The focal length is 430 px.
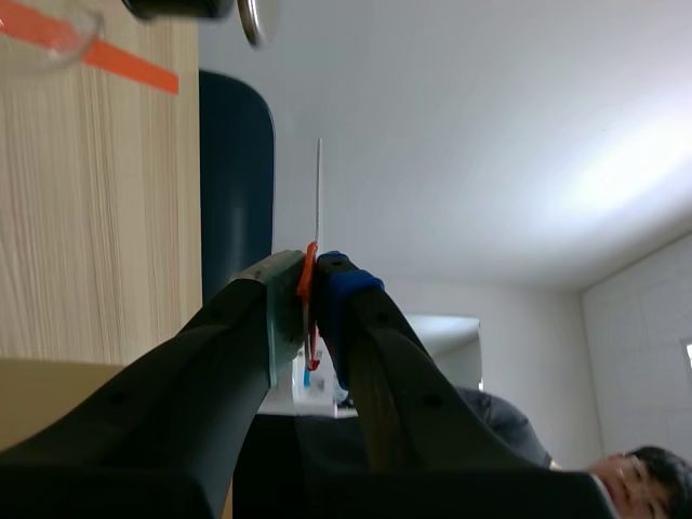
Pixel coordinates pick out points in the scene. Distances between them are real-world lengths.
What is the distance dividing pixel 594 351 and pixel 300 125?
2171mm

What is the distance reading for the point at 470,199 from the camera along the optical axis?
179.1 cm

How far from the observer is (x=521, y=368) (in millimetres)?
2522

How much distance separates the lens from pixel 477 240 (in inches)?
84.27

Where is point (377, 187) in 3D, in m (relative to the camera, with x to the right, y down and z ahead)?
(0.104, -0.286, 1.750)

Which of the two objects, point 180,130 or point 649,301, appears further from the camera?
point 649,301

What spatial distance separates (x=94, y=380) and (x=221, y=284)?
400mm

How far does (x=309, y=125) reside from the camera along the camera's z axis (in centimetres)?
141.4

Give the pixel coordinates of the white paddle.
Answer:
(319,184)

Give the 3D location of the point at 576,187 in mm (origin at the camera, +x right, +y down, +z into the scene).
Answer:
(879, -272, 1647)

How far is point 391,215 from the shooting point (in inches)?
77.21

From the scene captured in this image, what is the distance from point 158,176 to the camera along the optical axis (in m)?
0.403

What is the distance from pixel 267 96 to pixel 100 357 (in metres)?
1.121

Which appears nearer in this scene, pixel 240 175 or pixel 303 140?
pixel 240 175

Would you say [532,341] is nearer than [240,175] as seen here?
No

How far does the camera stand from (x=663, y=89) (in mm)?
1172

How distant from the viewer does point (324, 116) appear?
136.3 centimetres

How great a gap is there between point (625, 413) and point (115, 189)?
102.72 inches
